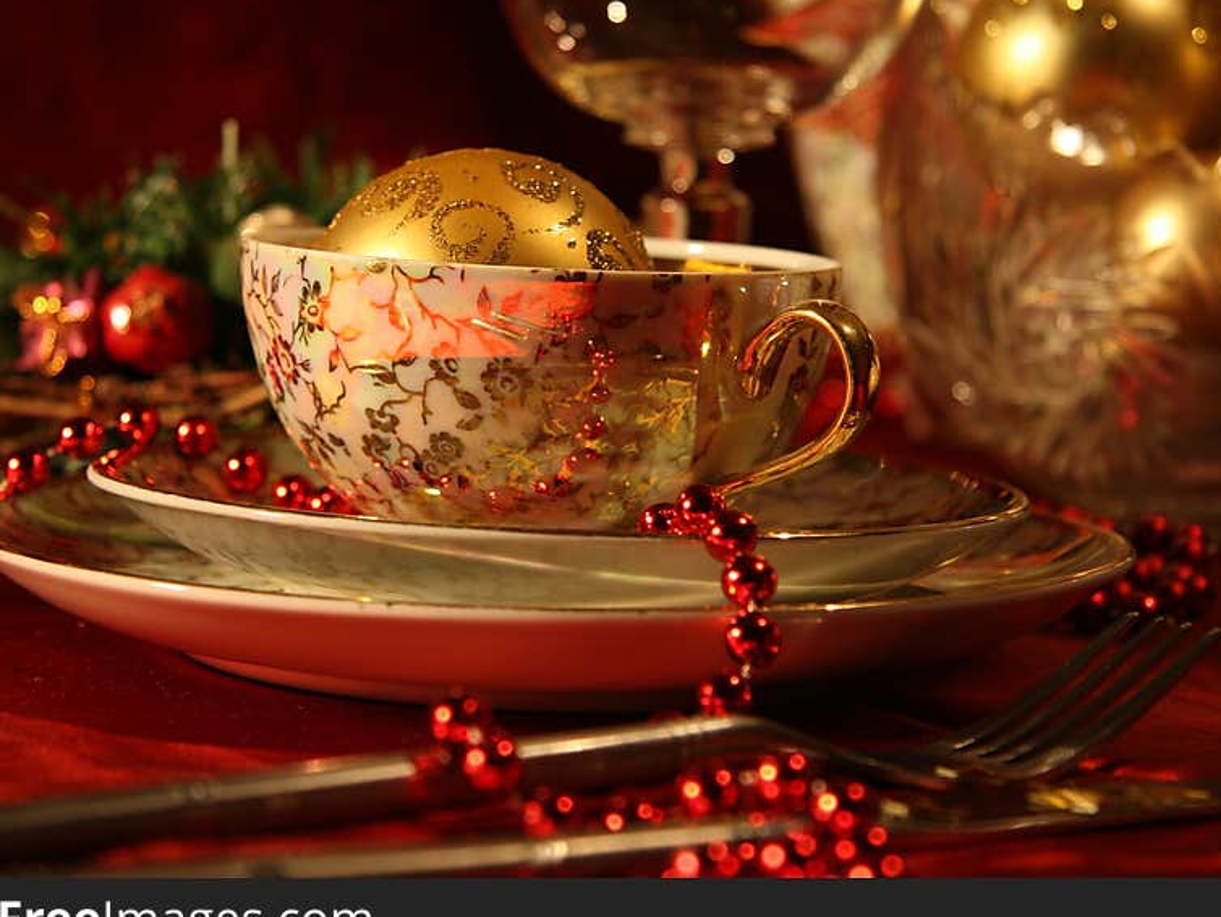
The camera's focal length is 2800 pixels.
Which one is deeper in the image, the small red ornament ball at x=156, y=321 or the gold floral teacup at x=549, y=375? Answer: The small red ornament ball.
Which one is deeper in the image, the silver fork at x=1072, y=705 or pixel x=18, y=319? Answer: Pixel x=18, y=319.
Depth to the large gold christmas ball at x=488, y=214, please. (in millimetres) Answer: Roughly 476 millimeters.
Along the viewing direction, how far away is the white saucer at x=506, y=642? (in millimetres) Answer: Roughly 416 millimeters.
